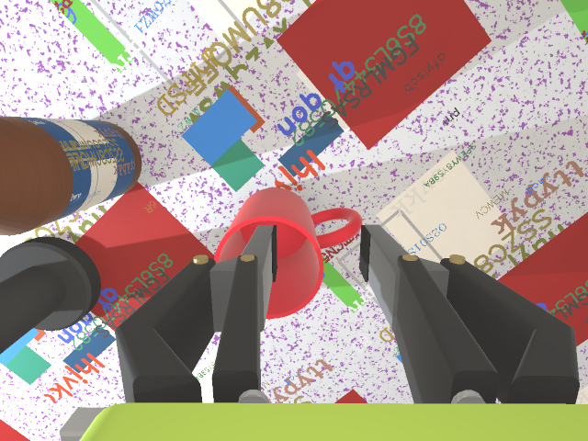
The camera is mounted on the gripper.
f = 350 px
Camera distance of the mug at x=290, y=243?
~0.332 meters
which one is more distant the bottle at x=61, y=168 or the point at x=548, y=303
the point at x=548, y=303
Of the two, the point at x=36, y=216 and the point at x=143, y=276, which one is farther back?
the point at x=143, y=276
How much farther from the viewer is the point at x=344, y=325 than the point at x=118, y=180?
~0.085 meters
